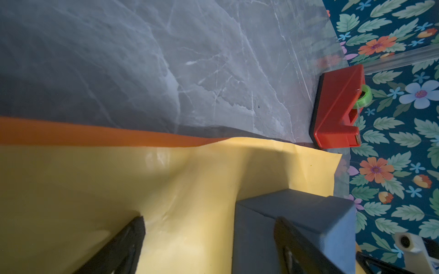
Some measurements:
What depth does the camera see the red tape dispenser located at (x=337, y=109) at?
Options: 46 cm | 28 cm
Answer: 28 cm
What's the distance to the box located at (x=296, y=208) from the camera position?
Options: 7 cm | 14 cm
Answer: 14 cm
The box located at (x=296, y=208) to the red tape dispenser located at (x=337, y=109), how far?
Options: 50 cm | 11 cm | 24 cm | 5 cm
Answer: 24 cm
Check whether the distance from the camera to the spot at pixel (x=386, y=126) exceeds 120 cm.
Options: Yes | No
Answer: No
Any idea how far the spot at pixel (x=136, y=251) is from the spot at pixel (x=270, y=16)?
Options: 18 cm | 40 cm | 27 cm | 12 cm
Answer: 27 cm
